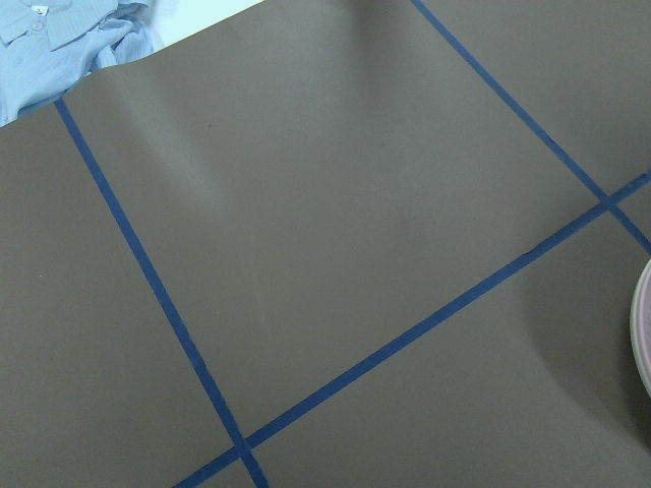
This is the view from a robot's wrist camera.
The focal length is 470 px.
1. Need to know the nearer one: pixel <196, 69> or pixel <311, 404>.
pixel <311, 404>
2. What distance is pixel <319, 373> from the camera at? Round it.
16 inches
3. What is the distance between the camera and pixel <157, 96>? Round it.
19 inches
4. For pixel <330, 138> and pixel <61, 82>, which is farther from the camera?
pixel <61, 82>
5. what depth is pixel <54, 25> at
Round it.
23 inches
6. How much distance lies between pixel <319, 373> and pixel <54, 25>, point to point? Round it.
21 inches
